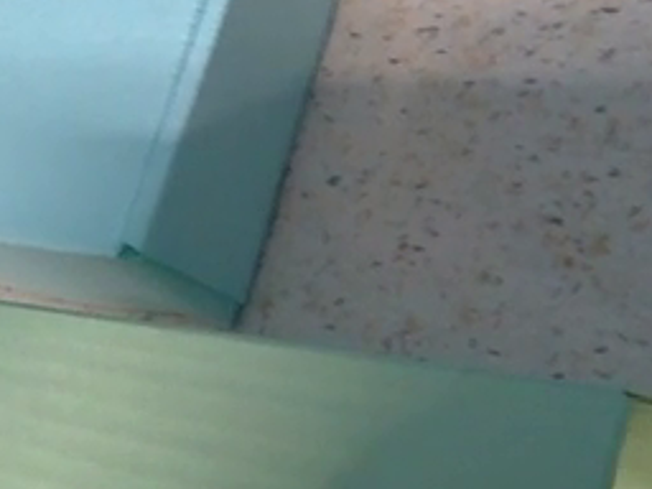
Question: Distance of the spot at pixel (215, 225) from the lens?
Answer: Roughly 9.2 inches from the viewpoint.

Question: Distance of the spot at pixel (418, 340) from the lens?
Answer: Roughly 8.7 inches from the viewpoint.

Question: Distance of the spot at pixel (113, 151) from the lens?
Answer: Roughly 9.0 inches from the viewpoint.

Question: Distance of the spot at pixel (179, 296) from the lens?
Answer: Roughly 9.2 inches from the viewpoint.

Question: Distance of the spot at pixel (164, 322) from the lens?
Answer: Roughly 10.3 inches from the viewpoint.

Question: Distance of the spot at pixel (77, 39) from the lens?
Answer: Roughly 9.8 inches from the viewpoint.

